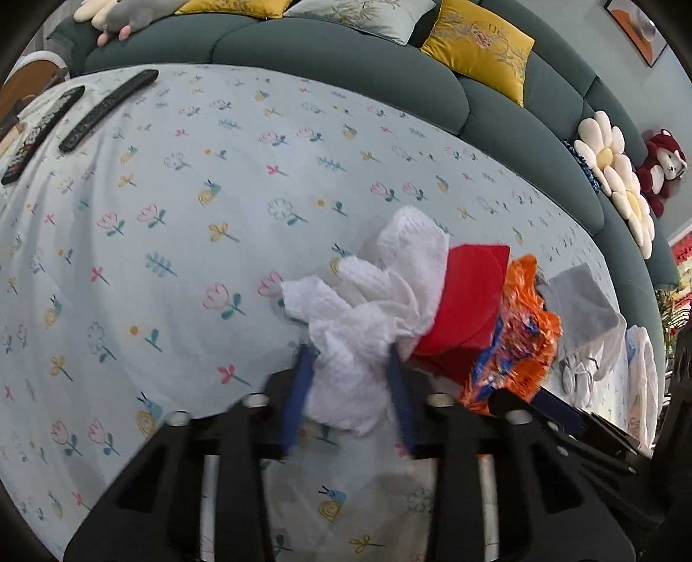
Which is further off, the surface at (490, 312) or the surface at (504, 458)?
the surface at (490, 312)
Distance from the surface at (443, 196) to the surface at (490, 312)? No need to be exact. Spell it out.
five inches
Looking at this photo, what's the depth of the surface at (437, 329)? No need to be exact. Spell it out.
five inches
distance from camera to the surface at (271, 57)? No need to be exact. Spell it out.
eighteen inches
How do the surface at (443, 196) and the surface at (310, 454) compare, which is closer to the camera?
the surface at (310, 454)
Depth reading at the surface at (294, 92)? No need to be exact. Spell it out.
nine inches
